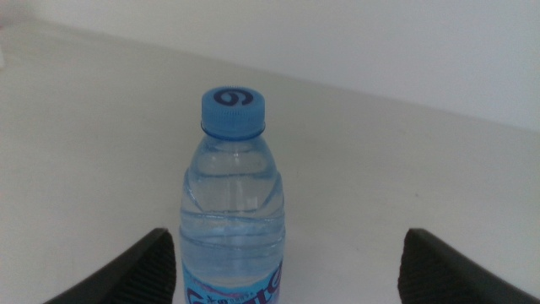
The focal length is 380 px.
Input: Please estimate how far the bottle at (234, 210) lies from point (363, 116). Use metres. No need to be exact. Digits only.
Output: 0.36
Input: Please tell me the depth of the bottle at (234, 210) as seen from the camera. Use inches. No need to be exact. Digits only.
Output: 8
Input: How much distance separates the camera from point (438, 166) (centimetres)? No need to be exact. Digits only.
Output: 43
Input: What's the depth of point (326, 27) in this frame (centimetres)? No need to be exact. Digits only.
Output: 56
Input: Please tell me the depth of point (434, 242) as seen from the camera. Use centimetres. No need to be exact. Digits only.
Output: 10
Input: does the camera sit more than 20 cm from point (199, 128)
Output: yes
